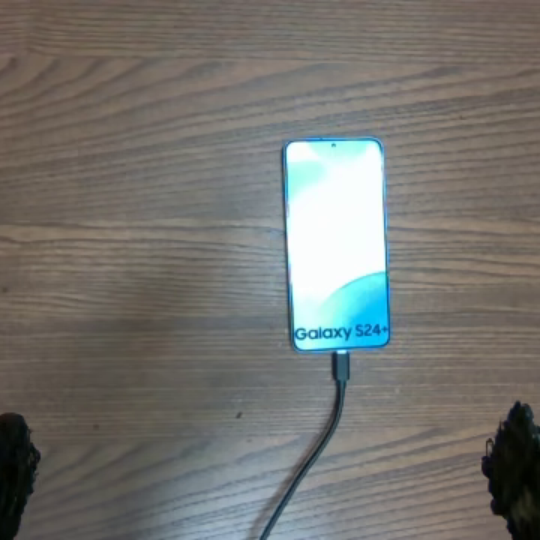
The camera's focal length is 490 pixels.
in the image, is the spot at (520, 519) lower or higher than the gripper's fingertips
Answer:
Lower.
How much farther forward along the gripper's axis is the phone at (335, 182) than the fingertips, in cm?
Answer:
28.4 cm.
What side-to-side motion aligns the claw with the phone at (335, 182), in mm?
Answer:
Right by 47 mm.
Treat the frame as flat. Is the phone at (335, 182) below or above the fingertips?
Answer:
Above.
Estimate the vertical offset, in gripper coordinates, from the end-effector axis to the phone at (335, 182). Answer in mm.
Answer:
Down by 28 mm.
